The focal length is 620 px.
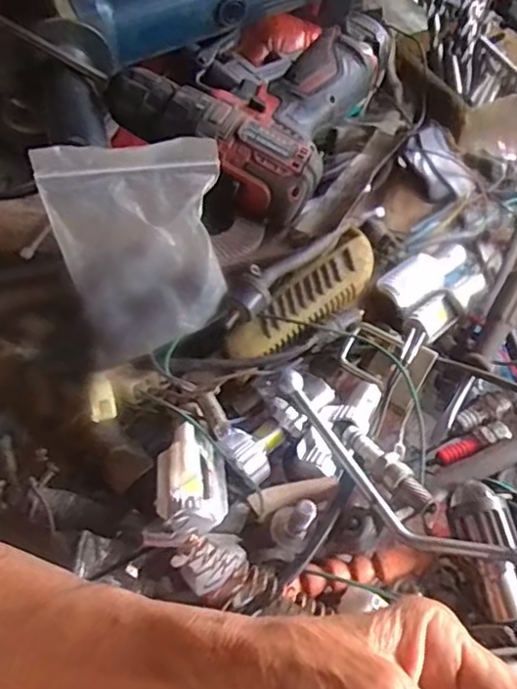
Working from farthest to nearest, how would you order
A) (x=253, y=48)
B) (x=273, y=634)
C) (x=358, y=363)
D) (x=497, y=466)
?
(x=253, y=48), (x=358, y=363), (x=497, y=466), (x=273, y=634)

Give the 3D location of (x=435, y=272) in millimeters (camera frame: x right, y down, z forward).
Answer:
(116, -48, 408)

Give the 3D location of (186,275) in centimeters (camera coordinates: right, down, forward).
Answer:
(-4.1, -4.0, 35.4)

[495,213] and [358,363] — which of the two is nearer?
[358,363]

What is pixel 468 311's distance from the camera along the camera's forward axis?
1.299ft

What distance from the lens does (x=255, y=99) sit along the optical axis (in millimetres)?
412

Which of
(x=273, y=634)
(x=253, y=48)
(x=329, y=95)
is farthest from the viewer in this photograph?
(x=253, y=48)

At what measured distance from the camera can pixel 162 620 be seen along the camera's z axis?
0.25m

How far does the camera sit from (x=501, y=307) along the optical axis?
382 mm

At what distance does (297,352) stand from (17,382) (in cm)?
17.1

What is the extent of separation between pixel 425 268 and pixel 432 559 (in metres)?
0.18

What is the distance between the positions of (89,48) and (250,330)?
0.23m

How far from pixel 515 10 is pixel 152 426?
89.82 inches

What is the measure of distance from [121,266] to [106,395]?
72 millimetres

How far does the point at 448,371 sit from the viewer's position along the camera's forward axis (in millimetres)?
386

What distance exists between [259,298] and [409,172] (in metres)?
0.18

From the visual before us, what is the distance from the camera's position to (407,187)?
0.46m

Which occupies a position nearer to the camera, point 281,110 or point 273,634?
point 273,634

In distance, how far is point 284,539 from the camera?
1.068 feet

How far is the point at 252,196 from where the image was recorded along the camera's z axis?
0.39m

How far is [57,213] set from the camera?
1.130 feet

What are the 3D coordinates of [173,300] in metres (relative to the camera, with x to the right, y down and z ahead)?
(-0.048, -0.025, 0.356)
